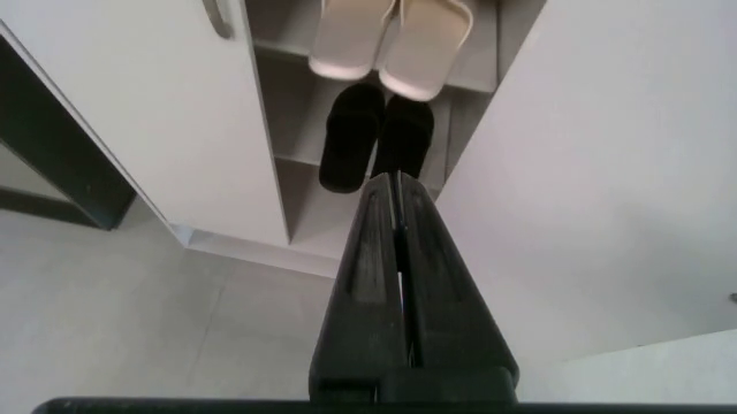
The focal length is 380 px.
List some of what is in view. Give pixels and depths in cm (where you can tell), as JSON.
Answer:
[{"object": "black slippers", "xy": [350, 138], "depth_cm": 64.2}, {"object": "open door", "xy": [599, 173]}]

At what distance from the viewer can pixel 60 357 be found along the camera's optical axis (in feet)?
2.60

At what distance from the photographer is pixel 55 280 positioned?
855 millimetres

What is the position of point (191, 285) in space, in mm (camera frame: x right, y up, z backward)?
(-412, -189, -879)

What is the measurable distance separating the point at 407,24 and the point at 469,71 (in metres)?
0.10

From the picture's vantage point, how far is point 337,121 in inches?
25.67

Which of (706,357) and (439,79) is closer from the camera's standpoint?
(439,79)

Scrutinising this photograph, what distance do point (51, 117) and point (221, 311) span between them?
0.52 meters

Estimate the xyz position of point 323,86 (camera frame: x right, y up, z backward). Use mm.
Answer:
(-82, 222, -701)

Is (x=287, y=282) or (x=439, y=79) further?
(x=287, y=282)

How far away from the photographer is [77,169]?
80.4 cm

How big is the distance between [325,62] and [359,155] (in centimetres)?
21.5

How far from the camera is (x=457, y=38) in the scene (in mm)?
458

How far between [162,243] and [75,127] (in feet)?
1.02

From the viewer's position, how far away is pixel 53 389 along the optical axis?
2.515 ft

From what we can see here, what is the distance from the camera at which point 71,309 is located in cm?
82.6

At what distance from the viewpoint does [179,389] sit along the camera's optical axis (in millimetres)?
785
